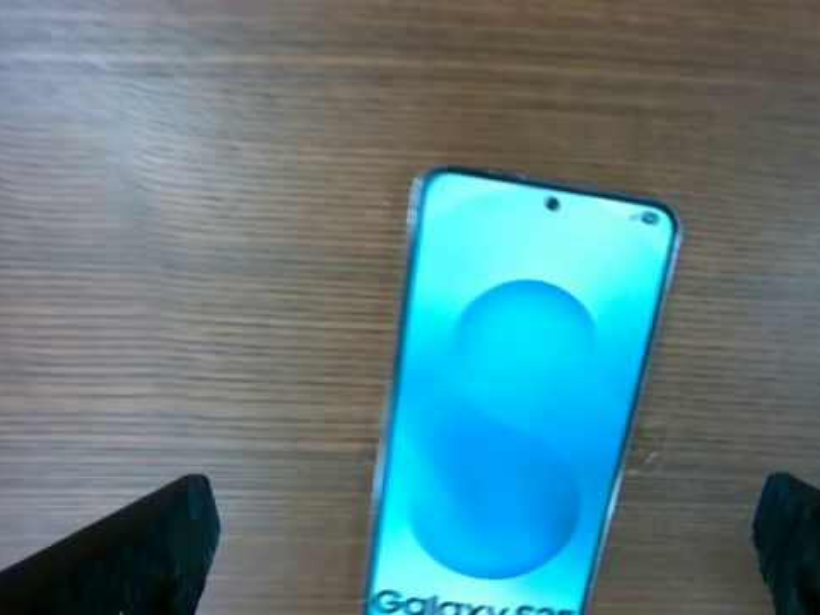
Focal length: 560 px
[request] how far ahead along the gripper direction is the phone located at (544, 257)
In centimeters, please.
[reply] 7.2 centimeters
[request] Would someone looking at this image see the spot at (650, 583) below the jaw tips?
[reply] yes
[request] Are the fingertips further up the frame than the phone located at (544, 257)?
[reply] no
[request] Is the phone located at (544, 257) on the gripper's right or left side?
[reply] right
